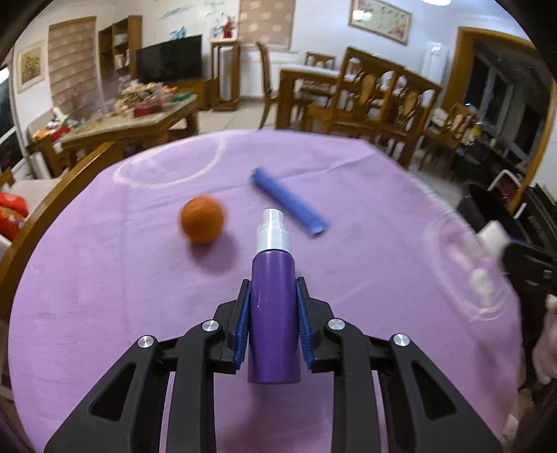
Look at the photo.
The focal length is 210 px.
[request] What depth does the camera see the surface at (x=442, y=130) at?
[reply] approximately 76.7 inches
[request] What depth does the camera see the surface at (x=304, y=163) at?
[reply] approximately 10.4 inches
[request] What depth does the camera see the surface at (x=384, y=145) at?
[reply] approximately 90.0 inches
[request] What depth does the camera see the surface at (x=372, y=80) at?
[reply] approximately 40.5 inches
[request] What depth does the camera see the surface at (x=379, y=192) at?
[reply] approximately 9.4 inches
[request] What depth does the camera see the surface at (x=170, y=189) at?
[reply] approximately 8.5 inches
